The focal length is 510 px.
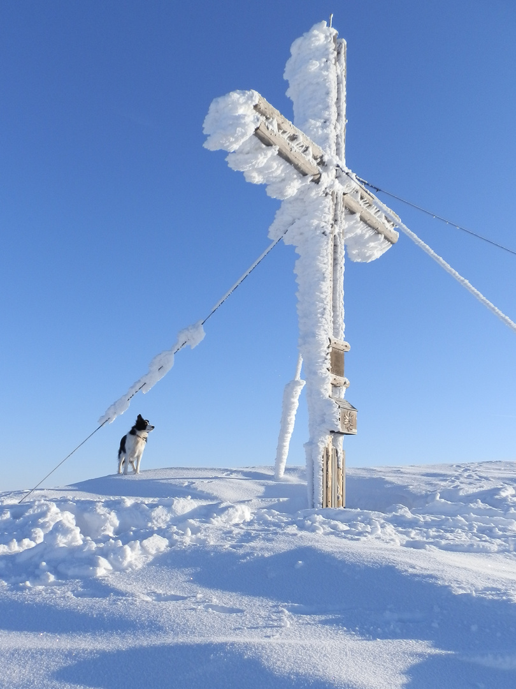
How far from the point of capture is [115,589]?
9.22 feet

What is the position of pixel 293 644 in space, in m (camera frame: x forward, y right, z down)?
(2.05, 0.15, 1.22)

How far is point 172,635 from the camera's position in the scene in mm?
2172

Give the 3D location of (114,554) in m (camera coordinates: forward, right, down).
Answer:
(3.26, -0.93, 1.35)

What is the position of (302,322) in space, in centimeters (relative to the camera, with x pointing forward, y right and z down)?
(700, 61, -30)

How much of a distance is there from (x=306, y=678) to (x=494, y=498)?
220 inches

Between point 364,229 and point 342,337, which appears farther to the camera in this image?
point 364,229

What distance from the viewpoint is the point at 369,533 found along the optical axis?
4082mm

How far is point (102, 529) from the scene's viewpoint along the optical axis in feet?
13.2

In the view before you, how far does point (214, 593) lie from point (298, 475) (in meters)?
7.42

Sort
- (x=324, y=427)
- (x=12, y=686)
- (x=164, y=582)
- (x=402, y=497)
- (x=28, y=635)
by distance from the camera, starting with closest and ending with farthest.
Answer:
1. (x=12, y=686)
2. (x=28, y=635)
3. (x=164, y=582)
4. (x=324, y=427)
5. (x=402, y=497)

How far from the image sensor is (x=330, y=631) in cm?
227

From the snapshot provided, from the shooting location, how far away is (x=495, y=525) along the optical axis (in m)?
4.85

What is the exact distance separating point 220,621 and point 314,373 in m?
4.53

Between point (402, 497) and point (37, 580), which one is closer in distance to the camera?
point (37, 580)

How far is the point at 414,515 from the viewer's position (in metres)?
5.12

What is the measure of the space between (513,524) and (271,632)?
359 cm

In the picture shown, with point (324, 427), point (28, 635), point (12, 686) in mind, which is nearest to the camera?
point (12, 686)

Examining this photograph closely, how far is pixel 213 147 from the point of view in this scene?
6.06 metres

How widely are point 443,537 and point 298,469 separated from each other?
22.2ft

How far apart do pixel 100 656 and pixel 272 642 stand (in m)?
0.69

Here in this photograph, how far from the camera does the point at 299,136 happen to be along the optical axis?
6.82 metres

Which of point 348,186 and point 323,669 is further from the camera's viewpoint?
point 348,186
